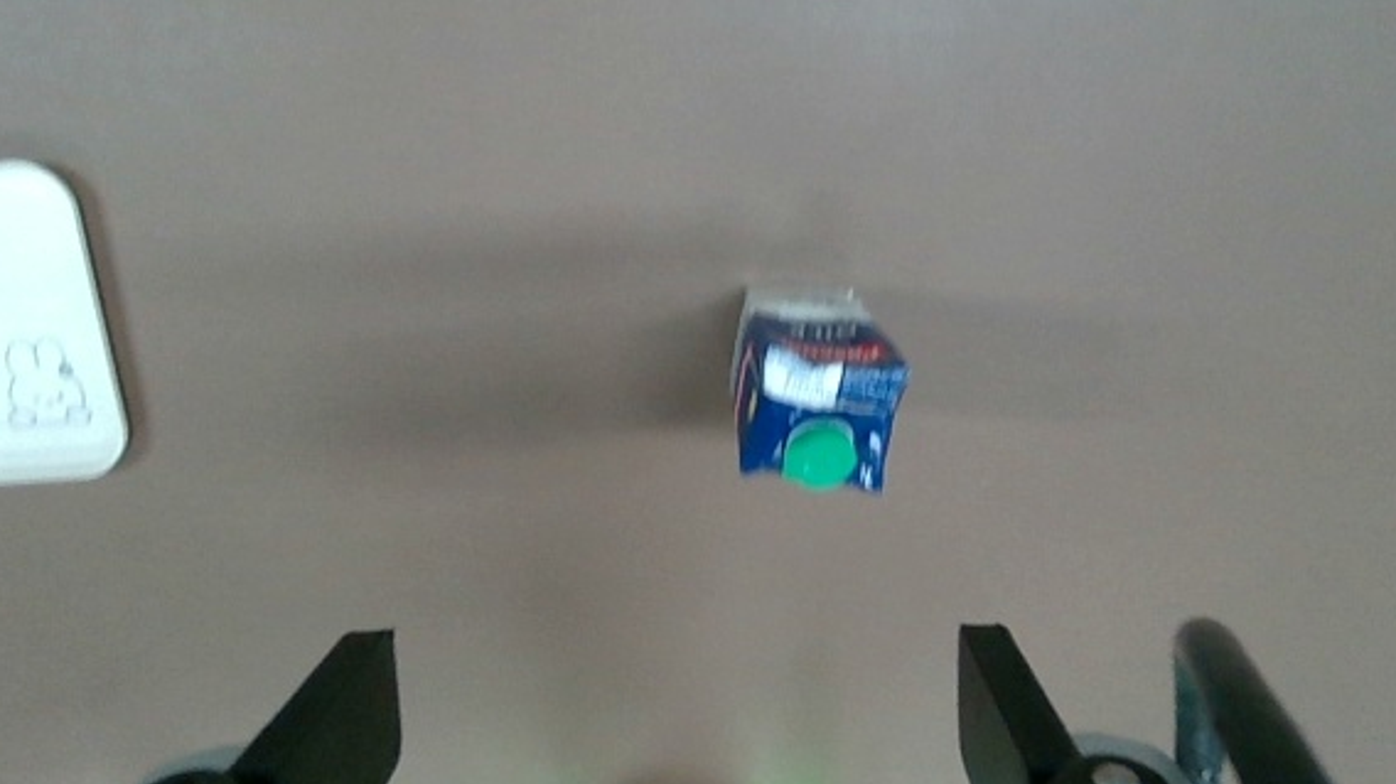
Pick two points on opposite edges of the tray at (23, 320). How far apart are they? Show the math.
Actual span ~ 22.8 cm
Opposite edges: (39, 165), (39, 482)
Apparent span = 482 - 165 = 317 px
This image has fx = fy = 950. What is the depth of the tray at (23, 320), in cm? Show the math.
Distance from the camera = focal length * actual span / apparent span = 950 * 22.8 / 317 = 68.3 cm
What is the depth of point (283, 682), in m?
0.71
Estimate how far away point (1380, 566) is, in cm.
66.6
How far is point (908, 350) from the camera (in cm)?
64.2
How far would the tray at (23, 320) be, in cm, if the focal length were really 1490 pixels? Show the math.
Distance from the camera = focal length * actual span / apparent span = 1490 * 22.8 / 317 = 107.2 cm
